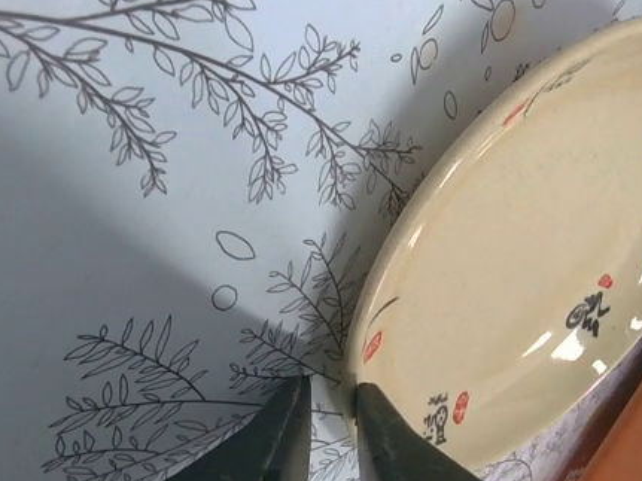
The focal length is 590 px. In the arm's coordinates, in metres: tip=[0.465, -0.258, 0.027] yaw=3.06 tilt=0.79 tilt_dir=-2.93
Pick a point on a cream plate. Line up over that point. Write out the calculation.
Cream plate: pixel (551, 233)
Going straight down, the gripper lands at: (311, 379)
Error right in the picture ≈ 0.093 m
Error up in the picture ≈ 0.013 m
Picture right, in the arm's axes = (cos(yaw), sin(yaw)) = (cos(3.06), sin(3.06)) = (-0.997, 0.082)
Picture up, in the arm's axes = (-sin(yaw), cos(yaw)) = (-0.082, -0.997)
Move = error right * picture right + error up * picture up = 0.093 * (-0.997, 0.082) + 0.013 * (-0.082, -0.997) = (-0.094, -0.005) m
Target = tip + move = (0.465, -0.258) + (-0.094, -0.005) = (0.371, -0.263) m
Length of the move = sqrt((-0.094)^2 + (-0.005)^2) = 0.094 m
Lined up before moving (within 0.02 m)? 0.094 >= 0.02, so no
